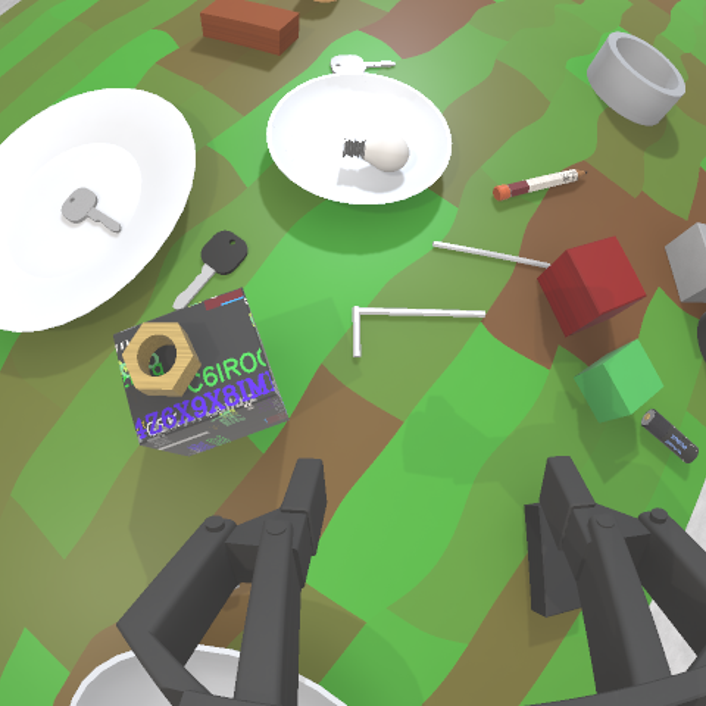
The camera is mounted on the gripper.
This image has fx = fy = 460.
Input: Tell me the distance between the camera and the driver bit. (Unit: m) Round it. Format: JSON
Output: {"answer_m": 0.29}
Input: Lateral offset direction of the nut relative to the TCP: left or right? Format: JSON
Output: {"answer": "left"}
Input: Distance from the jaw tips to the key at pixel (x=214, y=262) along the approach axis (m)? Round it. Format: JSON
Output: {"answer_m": 0.15}
